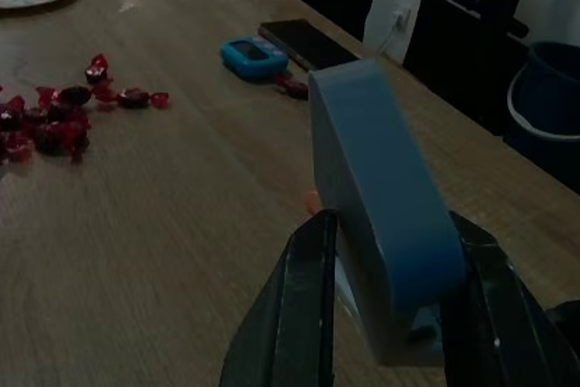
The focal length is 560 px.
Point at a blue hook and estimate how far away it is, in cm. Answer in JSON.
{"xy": [377, 204], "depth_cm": 8.2}
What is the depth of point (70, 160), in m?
0.41
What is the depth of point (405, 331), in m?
0.10
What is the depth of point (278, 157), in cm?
46.0
